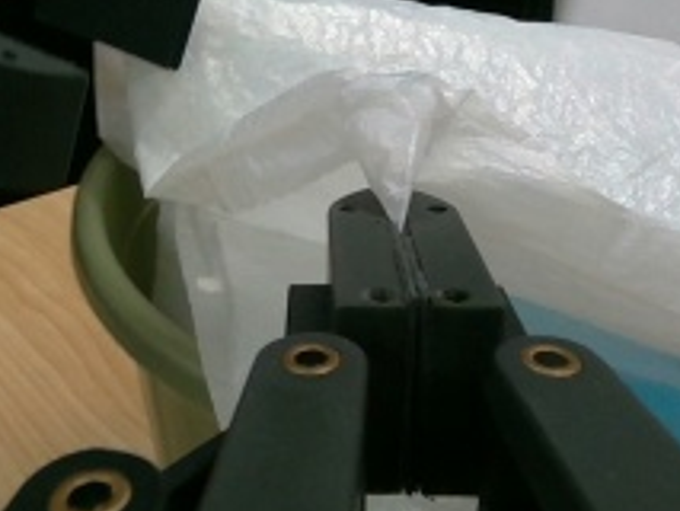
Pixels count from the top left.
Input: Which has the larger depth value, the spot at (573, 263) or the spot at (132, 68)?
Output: The spot at (132, 68).
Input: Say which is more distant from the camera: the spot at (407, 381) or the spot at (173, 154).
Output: The spot at (173, 154).
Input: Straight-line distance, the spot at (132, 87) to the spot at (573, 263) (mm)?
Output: 122 millimeters.
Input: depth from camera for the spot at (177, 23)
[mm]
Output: 178 millimeters.
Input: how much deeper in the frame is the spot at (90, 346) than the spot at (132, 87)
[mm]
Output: 247 millimeters.
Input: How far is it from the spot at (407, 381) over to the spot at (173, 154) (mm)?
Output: 113 millimeters.
